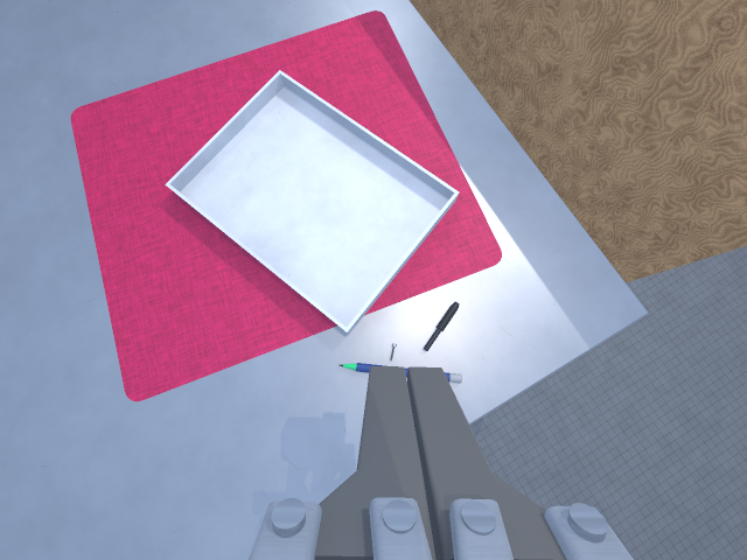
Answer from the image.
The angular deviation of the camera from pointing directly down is 13°.
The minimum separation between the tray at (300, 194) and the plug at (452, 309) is 7.4 centimetres.
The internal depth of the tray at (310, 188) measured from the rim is 2.2 centimetres.
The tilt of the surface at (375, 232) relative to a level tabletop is 0°.
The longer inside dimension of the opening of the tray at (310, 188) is 29.0 centimetres.
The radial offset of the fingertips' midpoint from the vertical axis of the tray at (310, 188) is 23.7 centimetres.
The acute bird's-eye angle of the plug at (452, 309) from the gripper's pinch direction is 55°.
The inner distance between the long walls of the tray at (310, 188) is 20.9 centimetres.
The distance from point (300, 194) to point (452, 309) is 24.4 centimetres.
